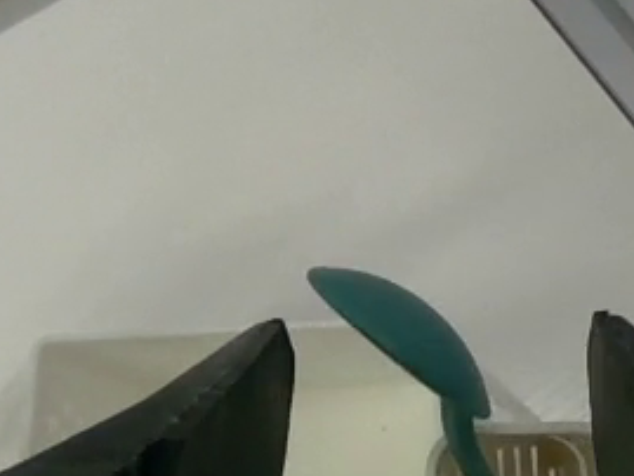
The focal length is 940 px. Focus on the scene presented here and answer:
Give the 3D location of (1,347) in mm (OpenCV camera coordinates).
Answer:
(-125, 44, 399)

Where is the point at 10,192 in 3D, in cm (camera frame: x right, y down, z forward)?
(-12.9, -2.0, 42.3)

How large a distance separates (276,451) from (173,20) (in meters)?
0.33

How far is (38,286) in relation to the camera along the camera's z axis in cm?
40.5

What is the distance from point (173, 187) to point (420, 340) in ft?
0.85

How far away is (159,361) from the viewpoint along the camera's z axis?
295 mm

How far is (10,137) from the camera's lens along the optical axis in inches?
16.99

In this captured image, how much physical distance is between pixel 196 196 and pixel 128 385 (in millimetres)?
111

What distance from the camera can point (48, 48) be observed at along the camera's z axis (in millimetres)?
444

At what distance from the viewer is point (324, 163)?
398 mm

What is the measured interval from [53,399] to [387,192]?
0.16 meters

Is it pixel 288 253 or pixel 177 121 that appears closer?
pixel 288 253

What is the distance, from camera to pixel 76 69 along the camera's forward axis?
0.44 meters

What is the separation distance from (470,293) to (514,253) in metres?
0.03

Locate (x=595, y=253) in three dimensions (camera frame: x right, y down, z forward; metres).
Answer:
(0.111, 0.006, 0.362)

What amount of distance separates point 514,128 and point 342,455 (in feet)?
0.49

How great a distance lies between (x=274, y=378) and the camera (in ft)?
0.46

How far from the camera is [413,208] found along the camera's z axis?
383 mm

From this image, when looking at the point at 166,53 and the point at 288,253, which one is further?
the point at 166,53

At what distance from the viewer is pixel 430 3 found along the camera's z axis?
41.3 cm
